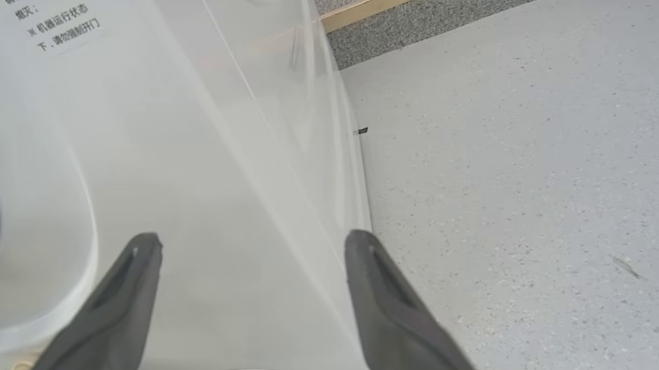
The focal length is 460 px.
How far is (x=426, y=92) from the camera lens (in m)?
0.754

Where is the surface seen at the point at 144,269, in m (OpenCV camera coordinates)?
(-0.037, 0.017, 0.088)

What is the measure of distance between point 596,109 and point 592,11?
0.233 m

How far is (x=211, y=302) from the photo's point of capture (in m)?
0.297

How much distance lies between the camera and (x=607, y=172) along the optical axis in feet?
1.890

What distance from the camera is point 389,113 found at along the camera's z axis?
743 mm

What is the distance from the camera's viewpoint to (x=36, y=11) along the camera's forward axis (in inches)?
6.13

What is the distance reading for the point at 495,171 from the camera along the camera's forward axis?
618mm

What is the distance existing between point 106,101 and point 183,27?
0.152ft

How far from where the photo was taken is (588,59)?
0.714 metres

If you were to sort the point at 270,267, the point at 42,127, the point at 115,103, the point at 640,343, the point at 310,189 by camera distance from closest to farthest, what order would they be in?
1. the point at 115,103
2. the point at 42,127
3. the point at 270,267
4. the point at 310,189
5. the point at 640,343

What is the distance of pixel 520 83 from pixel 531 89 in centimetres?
2.0

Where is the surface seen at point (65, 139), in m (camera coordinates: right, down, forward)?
(-0.122, -0.021, 0.198)

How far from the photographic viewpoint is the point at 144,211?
23.3 cm

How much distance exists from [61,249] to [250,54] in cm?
17.8

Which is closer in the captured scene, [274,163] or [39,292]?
[274,163]

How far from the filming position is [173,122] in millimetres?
195

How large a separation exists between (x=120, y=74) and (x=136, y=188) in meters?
0.066

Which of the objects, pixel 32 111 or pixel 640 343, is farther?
pixel 640 343

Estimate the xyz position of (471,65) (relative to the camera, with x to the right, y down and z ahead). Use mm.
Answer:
(220, -190, 770)

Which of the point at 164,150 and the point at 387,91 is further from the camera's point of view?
the point at 387,91

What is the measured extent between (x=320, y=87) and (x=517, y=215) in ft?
0.911

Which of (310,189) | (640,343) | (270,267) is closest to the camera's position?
(270,267)
